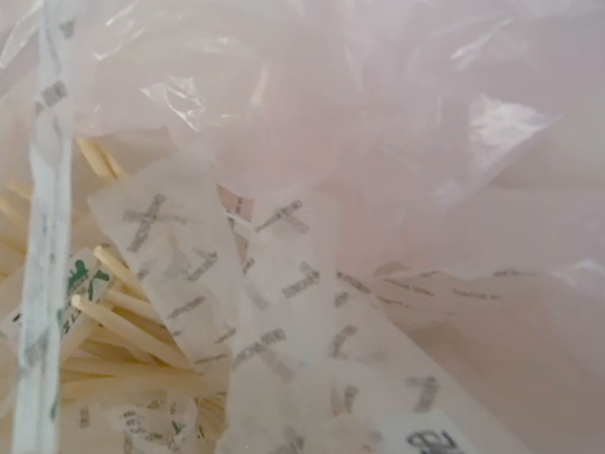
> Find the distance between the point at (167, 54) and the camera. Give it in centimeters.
15 centimeters.
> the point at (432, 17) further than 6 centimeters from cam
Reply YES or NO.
YES.
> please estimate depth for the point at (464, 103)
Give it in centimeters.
14 centimeters.
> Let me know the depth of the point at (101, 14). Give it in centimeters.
14 centimeters.
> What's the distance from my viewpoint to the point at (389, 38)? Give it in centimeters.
14 centimeters.
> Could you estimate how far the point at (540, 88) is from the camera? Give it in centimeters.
13 centimeters.
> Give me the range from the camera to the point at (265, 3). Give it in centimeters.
14 centimeters.
